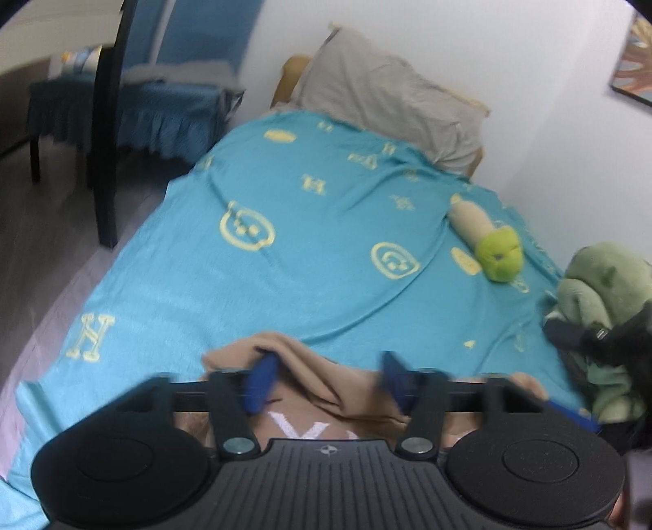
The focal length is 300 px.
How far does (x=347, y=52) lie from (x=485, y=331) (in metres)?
0.918

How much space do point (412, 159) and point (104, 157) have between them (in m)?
0.842

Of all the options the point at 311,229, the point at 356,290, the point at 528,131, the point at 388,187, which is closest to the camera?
the point at 356,290

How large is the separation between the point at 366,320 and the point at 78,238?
0.907 meters

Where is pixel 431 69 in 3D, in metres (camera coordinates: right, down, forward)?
(0.394, -0.824, 0.908)

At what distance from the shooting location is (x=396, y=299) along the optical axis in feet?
1.142

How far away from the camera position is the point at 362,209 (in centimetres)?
48.5

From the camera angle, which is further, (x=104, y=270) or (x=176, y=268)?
(x=104, y=270)

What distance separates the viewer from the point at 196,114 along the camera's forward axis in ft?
2.356

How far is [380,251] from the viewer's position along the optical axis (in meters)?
0.407

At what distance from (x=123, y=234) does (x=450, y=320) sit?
0.911 meters

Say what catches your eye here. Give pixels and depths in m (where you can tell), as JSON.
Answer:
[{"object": "tan garment", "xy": [322, 387]}, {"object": "turquoise bedspread", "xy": [285, 253], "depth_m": 0.333}, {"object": "grey pillow", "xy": [391, 102], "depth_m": 0.841}, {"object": "blue chair", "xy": [135, 110], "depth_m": 0.657}, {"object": "green stuffed animal", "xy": [603, 285]}]

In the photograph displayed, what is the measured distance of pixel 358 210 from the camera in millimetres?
477

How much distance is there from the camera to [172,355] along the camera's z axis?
0.204m

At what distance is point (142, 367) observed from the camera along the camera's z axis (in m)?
0.188

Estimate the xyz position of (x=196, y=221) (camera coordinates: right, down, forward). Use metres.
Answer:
(-0.156, -0.072, 0.326)

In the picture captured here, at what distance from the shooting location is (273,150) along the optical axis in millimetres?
543

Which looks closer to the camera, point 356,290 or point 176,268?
point 176,268
